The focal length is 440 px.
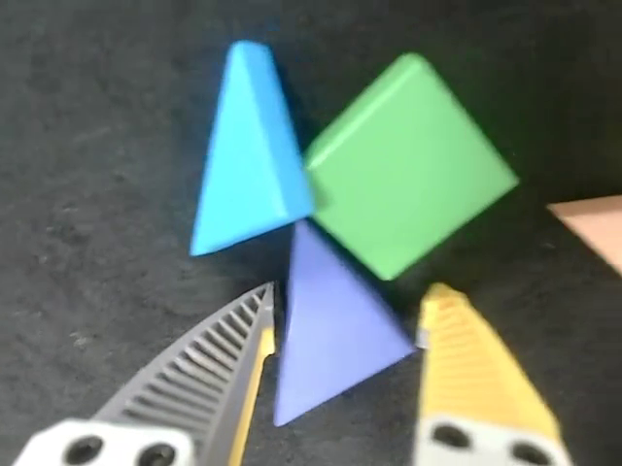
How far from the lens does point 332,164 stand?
0.09 metres

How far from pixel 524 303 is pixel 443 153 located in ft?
0.18

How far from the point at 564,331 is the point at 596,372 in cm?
2.2

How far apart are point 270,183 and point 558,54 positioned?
0.06 m

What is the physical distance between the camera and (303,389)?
119 mm

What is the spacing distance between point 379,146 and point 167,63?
0.04 metres

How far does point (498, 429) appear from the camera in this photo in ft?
0.24

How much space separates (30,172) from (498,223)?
0.355 feet

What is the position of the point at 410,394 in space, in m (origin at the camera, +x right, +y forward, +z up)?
(0.033, 0.134, -0.050)

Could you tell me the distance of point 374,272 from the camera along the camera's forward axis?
112mm

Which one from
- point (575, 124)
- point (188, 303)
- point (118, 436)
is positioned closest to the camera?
point (118, 436)

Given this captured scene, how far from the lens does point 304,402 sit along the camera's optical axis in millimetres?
121

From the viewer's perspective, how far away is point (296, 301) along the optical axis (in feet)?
0.35

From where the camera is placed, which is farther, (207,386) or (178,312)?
(178,312)

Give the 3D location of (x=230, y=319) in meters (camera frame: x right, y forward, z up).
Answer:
(-0.017, 0.105, -0.022)

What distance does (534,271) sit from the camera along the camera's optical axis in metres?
0.11

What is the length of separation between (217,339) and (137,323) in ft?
0.10

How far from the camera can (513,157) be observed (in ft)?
0.32

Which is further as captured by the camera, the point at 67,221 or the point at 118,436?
the point at 67,221

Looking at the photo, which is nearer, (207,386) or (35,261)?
(207,386)

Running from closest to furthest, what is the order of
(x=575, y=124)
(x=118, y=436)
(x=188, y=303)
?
(x=118, y=436)
(x=575, y=124)
(x=188, y=303)

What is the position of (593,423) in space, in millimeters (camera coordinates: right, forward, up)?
(95, 142, -63)

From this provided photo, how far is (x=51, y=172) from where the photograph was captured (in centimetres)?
9.9
